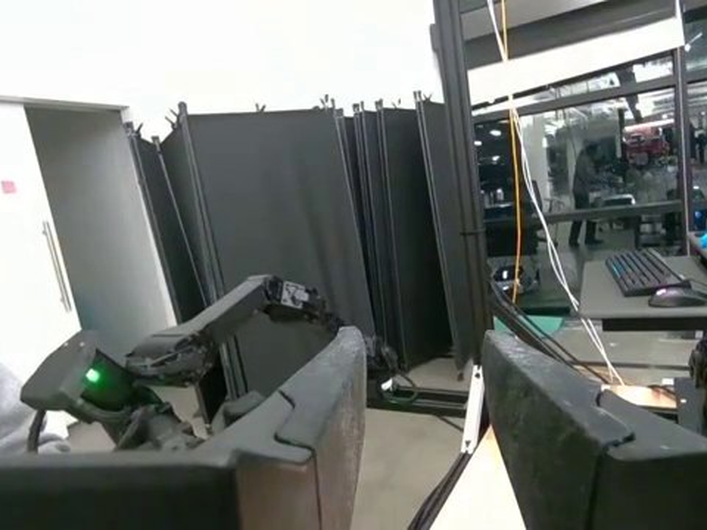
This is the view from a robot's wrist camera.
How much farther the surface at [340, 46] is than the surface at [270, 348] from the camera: 0.58 m.
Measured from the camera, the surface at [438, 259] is 3.35 m away.
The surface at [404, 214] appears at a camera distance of 3.18 m.
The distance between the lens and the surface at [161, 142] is 2.86 m.
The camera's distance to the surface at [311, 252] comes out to 2.83 m.
